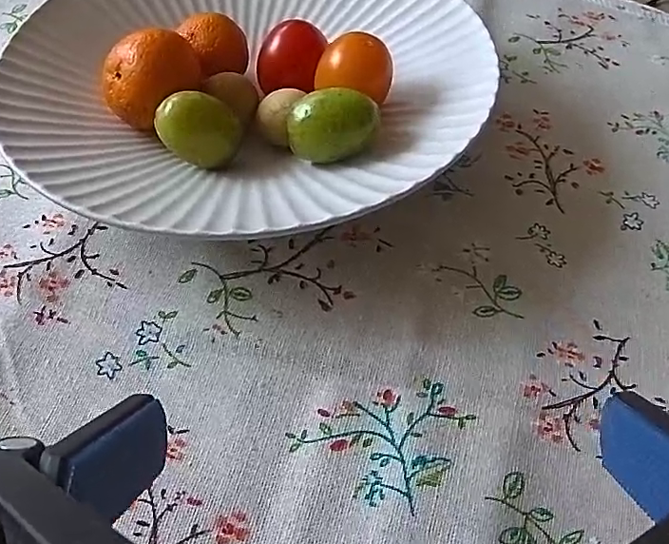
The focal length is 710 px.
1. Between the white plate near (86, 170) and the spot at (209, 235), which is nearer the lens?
spot at (209, 235)
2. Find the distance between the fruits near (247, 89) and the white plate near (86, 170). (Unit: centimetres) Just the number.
7.4
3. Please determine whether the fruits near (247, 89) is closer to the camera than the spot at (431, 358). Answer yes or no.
no
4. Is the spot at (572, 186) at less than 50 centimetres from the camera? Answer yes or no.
yes
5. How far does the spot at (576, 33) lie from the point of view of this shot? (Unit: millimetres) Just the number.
361
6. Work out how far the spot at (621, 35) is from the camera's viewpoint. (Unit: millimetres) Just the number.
369
